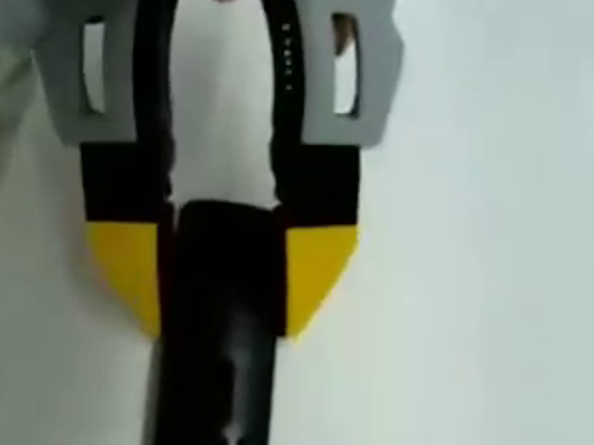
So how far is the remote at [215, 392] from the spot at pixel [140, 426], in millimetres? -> roughly 33 millimetres
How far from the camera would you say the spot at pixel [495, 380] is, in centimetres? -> Approximately 16.0 centimetres.
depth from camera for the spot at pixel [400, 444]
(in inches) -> Approximately 5.6 inches.
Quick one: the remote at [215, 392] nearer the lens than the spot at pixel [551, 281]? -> yes
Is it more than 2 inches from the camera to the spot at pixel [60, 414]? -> yes
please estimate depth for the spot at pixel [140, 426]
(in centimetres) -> I'd estimate 12.7 centimetres.
